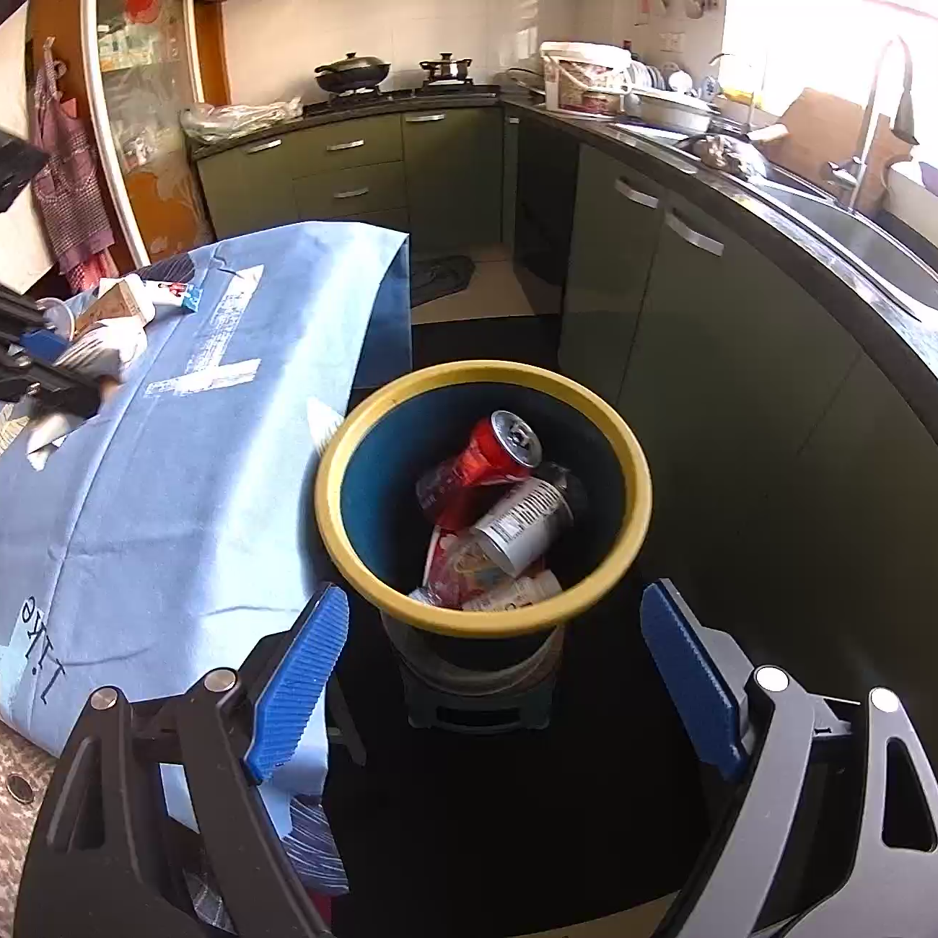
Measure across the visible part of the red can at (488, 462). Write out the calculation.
Real size: about 12.0 cm
Opposite edges: (430, 519), (528, 425)
Apparent size = sqrt((528 - 430)^2 + (519 - 425)^2) = 136 px
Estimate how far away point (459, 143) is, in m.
1.39
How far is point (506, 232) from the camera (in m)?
1.70
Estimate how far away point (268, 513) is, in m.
0.25
